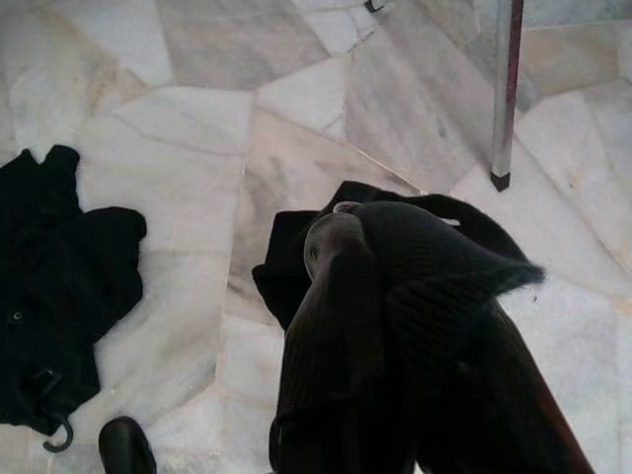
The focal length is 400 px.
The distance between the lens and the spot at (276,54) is 769 millimetres.
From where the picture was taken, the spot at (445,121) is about 730 millimetres away.
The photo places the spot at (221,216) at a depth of 701 millimetres.
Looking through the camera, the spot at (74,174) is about 727 millimetres away.
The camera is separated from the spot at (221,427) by 626 millimetres.
